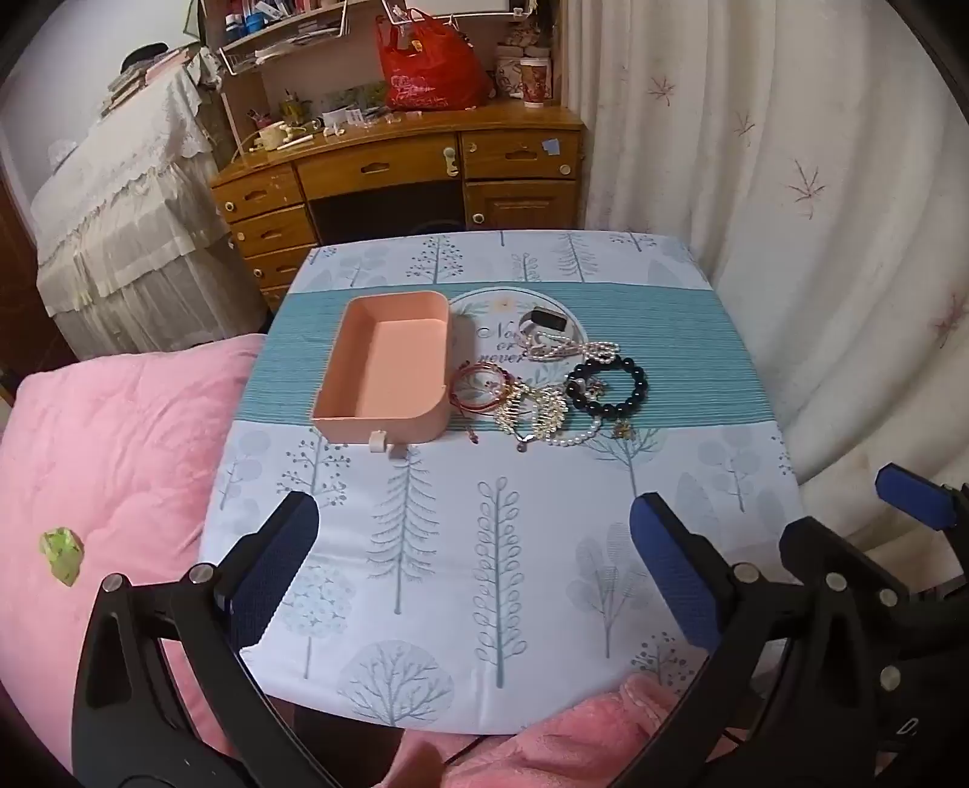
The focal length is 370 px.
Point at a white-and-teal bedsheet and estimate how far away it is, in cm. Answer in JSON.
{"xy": [472, 589], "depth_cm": 28.4}
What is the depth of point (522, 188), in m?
1.00
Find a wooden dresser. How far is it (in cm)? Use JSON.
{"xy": [513, 157], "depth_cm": 92.1}
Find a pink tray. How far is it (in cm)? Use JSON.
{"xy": [385, 381], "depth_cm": 41.9}
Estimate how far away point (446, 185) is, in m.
1.01
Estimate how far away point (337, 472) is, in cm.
35.7
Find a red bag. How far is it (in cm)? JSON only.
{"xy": [442, 75], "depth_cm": 82.5}
